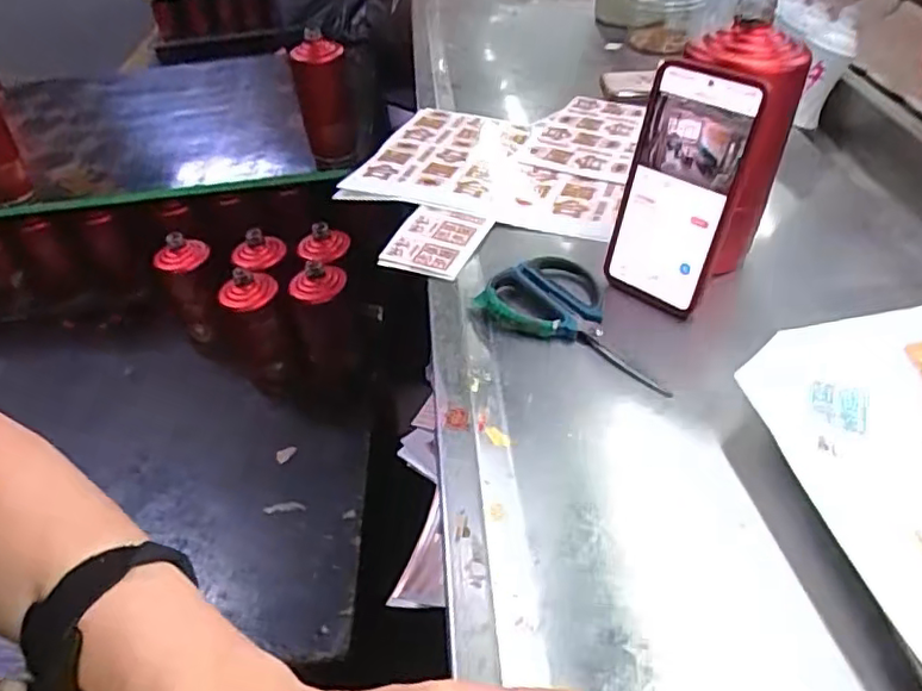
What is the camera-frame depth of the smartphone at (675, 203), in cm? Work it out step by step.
Opposite edges: (716, 68), (642, 301)
Physical span across the line of sight ≈ 17.5 cm
Span in the image = √((716 - 642)² + (301 - 68)²) = 244 px
Focal length ≈ 690 px
Distance = focal length · physical span / span in the image = 690 · 17.5 / 244 = 49.5 cm
